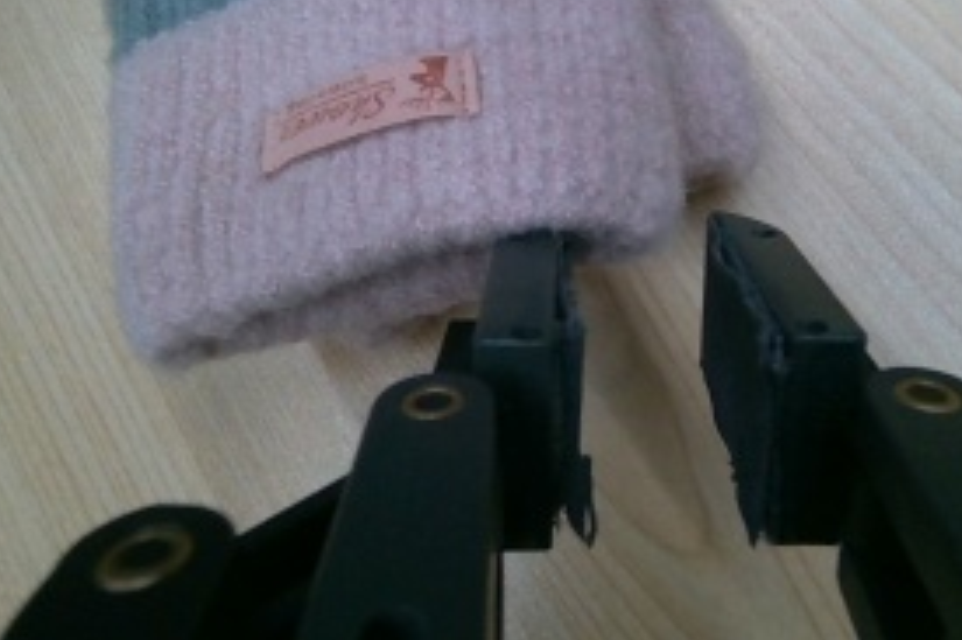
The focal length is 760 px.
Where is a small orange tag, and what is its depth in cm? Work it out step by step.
Position in the image: (407, 92)
Edge pixels: (268, 135), (473, 76)
Apparent span = sqrt((473 - 268)^2 + (135 - 76)^2) = 213 px
Physical span ≈ 3.1 cm
Distance from the camera = focal length * physical span / apparent span = 760 * 3.1 / 213 = 11.1 cm
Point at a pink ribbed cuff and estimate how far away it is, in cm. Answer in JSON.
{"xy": [334, 246], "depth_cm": 10.3}
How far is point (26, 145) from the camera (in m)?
0.150
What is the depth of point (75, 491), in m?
0.133
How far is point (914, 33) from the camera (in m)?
0.138
